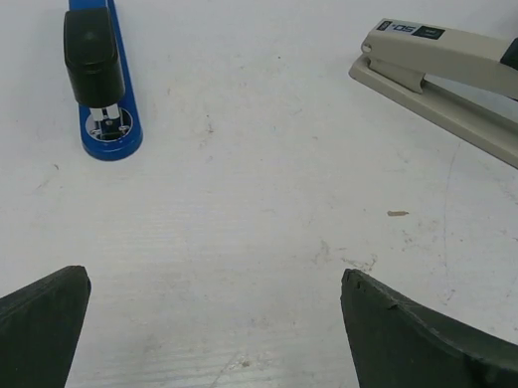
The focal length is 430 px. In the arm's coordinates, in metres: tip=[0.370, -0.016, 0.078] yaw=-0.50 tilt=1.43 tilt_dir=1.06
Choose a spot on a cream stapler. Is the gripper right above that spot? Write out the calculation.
Cream stapler: pixel (516, 94)
Where the gripper would land: (211, 338)
Error right in the image ≈ 0.171 m
Error up in the image ≈ 0.131 m
Image right, in the arm's axes = (cos(yaw), sin(yaw)) = (cos(-0.50), sin(-0.50)) = (0.878, -0.479)
Image up, in the arm's axes = (-sin(yaw), cos(yaw)) = (0.479, 0.878)
Move = error right · image right + error up · image up = 0.171 · (0.878, -0.479) + 0.131 · (0.479, 0.878) = (0.213, 0.033) m
New position = tip + move = (0.370, -0.016) + (0.213, 0.033) = (0.583, 0.017) m
Distance to move = √(0.213² + 0.033²) = 0.216 m
Lined up (within 0.02 m)? 0.216 ≥ 0.02, so no
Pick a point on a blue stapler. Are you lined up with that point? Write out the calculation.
Blue stapler: pixel (94, 51)
Where the gripper would land: (211, 338)
Error right in the image ≈ -0.064 m
Error up in the image ≈ 0.128 m
Image right, in the arm's axes = (cos(yaw), sin(yaw)) = (cos(-0.50), sin(-0.50)) = (0.878, -0.479)
Image up, in the arm's axes = (-sin(yaw), cos(yaw)) = (0.479, 0.878)
Move = error right · image right + error up · image up = -0.064 · (0.878, -0.479) + 0.128 · (0.479, 0.878) = (0.005, 0.143) m
New position = tip + move = (0.370, -0.016) + (0.005, 0.143) = (0.375, 0.127) m
Distance to move = √(0.005² + 0.143²) = 0.143 m
Lined up (within 0.02 m)? 0.143 ≥ 0.02, so no
